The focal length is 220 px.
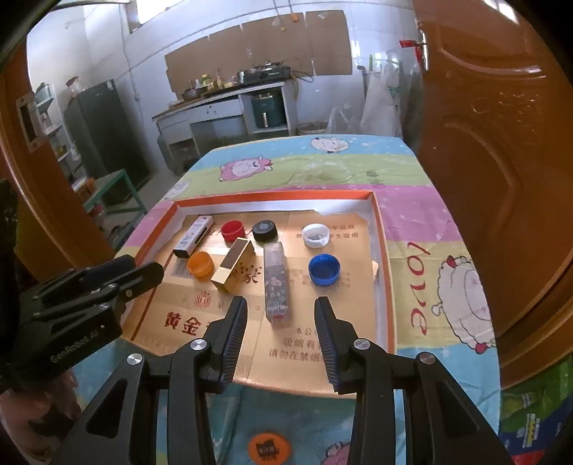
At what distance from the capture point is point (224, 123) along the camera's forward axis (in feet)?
5.729

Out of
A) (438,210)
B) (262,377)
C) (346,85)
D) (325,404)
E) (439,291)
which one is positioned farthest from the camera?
(346,85)

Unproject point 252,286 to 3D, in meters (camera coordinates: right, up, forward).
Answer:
(-0.031, -0.042, 0.222)

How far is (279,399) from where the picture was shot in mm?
144

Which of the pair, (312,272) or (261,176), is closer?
(312,272)

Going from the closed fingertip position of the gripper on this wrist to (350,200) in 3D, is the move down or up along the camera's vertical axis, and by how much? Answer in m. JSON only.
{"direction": "up", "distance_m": 0.093}

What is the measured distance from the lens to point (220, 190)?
390 mm

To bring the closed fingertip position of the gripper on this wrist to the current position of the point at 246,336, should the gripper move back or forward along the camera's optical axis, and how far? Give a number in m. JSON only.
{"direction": "forward", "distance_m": 0.059}

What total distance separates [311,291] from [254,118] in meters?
1.705

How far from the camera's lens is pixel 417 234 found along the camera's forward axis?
0.239 metres

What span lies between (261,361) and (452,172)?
78.7 centimetres

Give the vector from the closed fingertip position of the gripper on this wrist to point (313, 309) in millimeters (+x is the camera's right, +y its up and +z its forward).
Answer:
(27, -22, 65)

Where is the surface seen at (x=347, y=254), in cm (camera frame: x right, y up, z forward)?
(6.9, -1.0, 22.7)

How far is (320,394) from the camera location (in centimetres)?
14.1

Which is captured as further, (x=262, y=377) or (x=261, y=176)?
(x=261, y=176)

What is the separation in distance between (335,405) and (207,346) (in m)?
0.121

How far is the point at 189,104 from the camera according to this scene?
137.5 centimetres

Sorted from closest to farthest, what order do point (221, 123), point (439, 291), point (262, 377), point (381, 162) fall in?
point (262, 377) < point (439, 291) < point (381, 162) < point (221, 123)

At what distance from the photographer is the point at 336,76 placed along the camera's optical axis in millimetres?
1437

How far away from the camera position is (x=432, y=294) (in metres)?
0.181

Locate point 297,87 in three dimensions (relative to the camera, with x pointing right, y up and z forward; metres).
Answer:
(0.124, 1.336, 1.520)

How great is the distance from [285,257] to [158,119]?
6.673ft

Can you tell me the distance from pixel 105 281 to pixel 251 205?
0.703 feet

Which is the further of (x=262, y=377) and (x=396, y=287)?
(x=396, y=287)

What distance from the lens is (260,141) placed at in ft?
1.833

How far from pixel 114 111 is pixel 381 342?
2.989 meters

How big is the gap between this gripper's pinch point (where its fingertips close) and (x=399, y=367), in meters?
0.077
